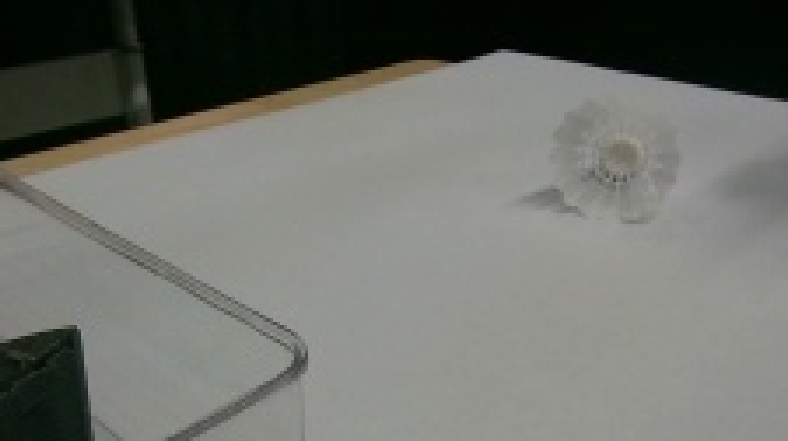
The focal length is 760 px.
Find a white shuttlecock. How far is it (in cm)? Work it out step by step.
Pixel: (614, 155)
Edge pixels: (555, 159), (677, 159)
Apparent size = 677 - 555 = 122 px
Real size ~ 6.2 cm
Distance from the camera = focal length * real size / apparent size = 760 * 6.2 / 122 = 38.6 cm
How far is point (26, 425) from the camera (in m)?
0.074
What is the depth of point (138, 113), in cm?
161.4
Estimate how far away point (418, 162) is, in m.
0.455
